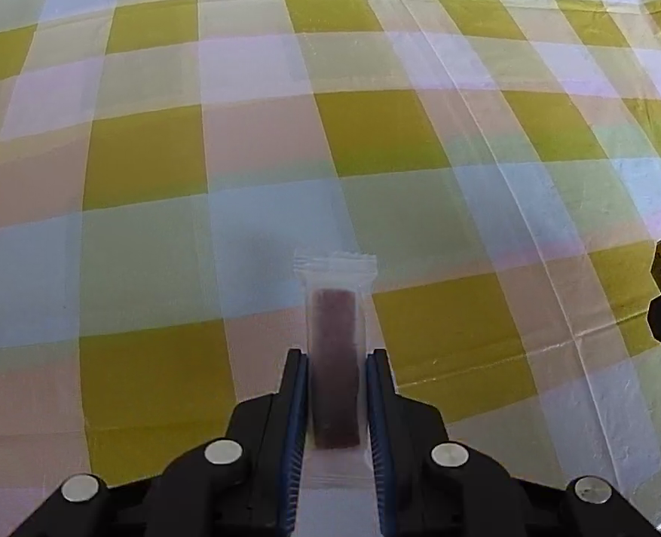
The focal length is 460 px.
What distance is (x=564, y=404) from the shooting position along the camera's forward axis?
0.546 feet

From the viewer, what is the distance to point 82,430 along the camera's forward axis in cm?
14.0

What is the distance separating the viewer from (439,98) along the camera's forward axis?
23.6cm

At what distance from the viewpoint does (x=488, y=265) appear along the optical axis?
0.191 meters

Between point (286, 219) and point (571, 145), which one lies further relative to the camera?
point (571, 145)

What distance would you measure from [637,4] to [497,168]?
0.299m

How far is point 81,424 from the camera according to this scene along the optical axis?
5.56 inches

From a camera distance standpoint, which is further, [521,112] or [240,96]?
[521,112]

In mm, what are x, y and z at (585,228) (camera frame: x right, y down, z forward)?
(129, -19, 209)

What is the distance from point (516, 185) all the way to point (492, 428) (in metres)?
0.119

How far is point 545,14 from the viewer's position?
299 millimetres

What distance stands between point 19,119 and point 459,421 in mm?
255

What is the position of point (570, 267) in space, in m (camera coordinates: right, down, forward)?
(0.112, 0.000, 0.197)

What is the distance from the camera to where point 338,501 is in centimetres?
14.3

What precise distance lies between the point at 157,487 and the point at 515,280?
0.167 m

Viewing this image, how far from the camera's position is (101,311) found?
0.161 meters

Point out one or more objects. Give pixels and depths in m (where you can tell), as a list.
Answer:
- checked tablecloth (200, 66): 0.226 m
- slim clear-wrapped bar (334, 346)

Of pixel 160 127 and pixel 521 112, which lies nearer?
pixel 160 127
